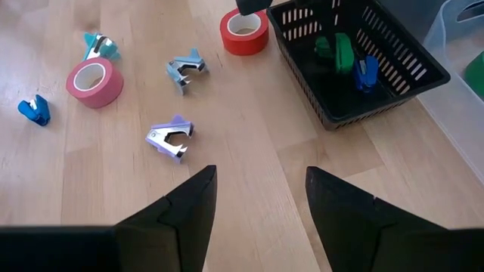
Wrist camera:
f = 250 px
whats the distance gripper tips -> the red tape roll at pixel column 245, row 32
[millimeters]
268 mm
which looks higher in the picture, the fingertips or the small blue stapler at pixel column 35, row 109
the small blue stapler at pixel column 35, row 109
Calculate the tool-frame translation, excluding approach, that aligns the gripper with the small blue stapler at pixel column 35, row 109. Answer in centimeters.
left: 26.6 cm, down: 2.1 cm
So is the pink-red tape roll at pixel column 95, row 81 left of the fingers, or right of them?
left
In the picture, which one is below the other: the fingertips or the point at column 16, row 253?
the point at column 16, row 253
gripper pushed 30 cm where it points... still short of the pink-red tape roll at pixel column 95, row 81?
no
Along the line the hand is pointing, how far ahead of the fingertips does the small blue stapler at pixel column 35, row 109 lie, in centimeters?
19.8 cm
